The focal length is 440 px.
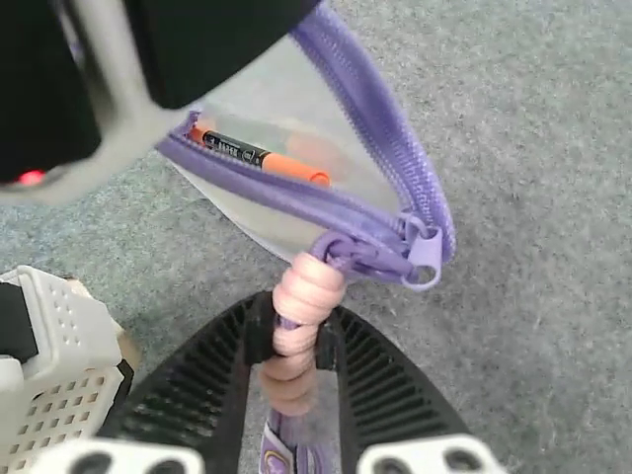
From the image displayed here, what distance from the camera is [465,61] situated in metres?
0.376

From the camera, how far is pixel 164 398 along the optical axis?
0.281 ft

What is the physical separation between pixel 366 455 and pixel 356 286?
0.232 m

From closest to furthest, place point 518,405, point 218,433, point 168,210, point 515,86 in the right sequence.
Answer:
point 218,433 < point 518,405 < point 168,210 < point 515,86

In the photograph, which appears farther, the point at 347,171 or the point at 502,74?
the point at 502,74

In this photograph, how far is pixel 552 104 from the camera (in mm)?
364

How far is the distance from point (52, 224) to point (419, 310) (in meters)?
0.265

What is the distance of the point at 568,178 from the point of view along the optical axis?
0.341 metres

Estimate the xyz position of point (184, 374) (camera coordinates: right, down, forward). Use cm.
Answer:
(-3.0, 2.9, 9.3)

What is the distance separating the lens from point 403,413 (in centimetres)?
8.6

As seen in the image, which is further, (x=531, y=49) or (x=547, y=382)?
(x=531, y=49)

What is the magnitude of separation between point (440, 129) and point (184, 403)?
31.5 cm

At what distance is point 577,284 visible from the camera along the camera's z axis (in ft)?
1.025

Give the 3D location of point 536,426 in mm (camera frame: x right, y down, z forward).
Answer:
(132, 118, 280)

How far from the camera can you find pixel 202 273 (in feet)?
1.012

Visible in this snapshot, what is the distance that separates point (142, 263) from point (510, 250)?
26.0 cm

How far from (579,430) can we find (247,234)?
25.0 centimetres

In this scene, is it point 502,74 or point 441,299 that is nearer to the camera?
point 441,299

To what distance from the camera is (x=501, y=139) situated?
351mm

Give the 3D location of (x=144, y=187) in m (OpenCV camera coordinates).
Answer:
(-0.134, -0.037, 0.329)

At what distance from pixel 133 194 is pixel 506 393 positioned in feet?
0.955

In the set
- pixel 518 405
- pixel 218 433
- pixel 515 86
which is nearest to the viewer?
pixel 218 433

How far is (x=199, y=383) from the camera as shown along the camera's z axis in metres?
0.092
